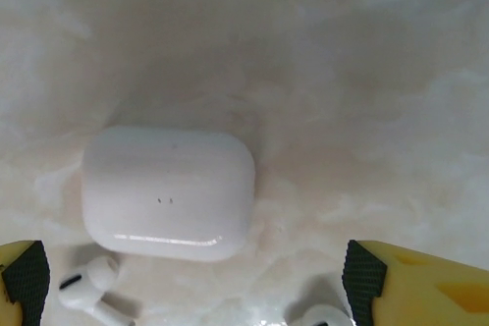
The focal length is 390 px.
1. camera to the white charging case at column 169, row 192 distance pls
around 0.124 m
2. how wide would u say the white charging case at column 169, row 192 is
around 0.057 m
